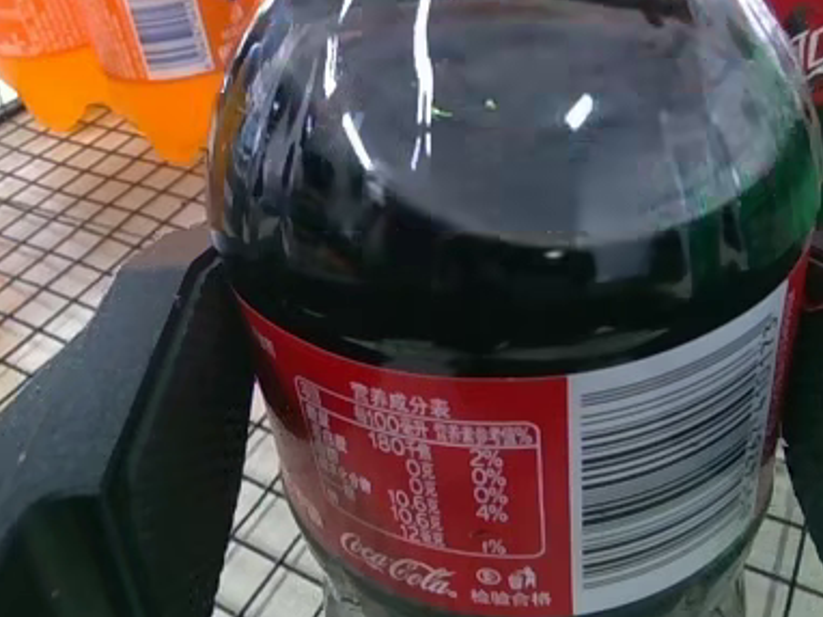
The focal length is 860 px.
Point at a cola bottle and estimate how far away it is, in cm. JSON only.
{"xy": [442, 380], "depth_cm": 6.4}
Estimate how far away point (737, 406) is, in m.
0.072
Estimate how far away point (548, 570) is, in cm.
7.4
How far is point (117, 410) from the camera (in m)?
0.062
